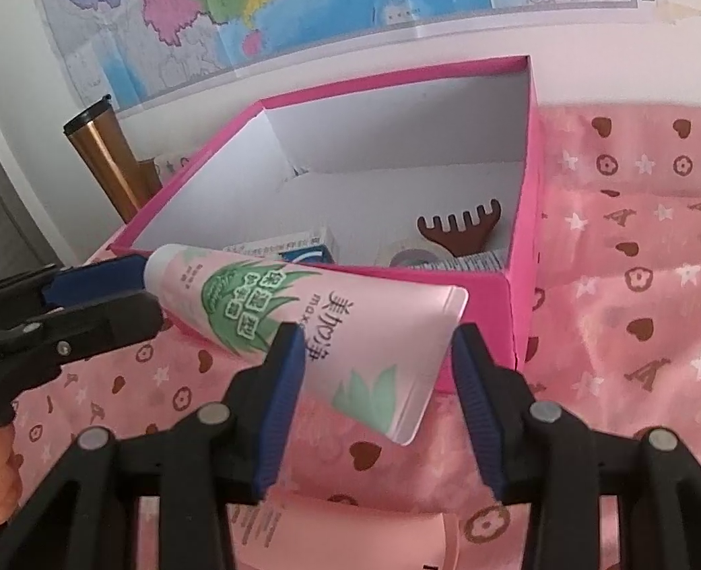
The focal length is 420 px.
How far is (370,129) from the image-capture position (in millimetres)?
394

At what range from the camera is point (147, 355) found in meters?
0.35

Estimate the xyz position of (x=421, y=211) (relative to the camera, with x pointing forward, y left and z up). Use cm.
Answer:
(35.7, -6.2, 6.4)

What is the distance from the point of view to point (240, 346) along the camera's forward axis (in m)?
0.15

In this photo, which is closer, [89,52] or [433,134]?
[433,134]

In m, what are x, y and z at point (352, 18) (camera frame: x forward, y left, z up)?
(0.348, 0.001, 0.259)

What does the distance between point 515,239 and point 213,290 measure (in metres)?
0.12

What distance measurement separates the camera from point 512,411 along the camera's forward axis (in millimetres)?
83

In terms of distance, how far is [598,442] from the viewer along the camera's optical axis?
0.237ft

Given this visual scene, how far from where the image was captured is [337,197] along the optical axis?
417 mm

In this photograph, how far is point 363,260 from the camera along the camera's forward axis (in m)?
0.34

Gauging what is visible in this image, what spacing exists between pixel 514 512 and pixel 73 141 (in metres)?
0.63

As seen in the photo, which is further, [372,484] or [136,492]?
[372,484]

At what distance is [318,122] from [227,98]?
0.554 feet

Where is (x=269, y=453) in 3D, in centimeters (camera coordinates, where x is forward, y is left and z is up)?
(8.4, 1.8, -3.7)

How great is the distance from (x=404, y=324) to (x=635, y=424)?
6.06 inches

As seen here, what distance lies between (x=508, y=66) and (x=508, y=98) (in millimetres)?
30

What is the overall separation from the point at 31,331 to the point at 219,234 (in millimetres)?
294

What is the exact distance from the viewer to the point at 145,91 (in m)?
0.55

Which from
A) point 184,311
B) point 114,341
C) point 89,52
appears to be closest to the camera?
point 114,341

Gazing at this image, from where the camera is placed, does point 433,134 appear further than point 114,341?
Yes

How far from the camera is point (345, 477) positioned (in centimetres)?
22.0

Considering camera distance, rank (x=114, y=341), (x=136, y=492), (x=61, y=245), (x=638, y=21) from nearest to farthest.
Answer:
1. (x=136, y=492)
2. (x=114, y=341)
3. (x=638, y=21)
4. (x=61, y=245)
